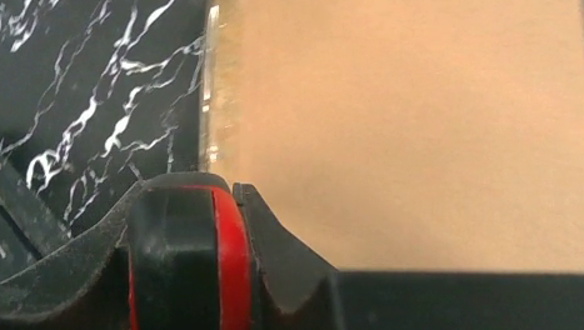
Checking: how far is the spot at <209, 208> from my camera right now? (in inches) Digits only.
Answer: 3.9
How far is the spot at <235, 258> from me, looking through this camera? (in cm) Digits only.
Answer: 9.3
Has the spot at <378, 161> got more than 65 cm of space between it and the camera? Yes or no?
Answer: No
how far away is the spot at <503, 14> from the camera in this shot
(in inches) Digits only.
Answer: 10.2
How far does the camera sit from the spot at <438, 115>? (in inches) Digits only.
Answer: 10.3
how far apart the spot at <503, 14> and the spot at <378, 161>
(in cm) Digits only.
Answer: 8.8
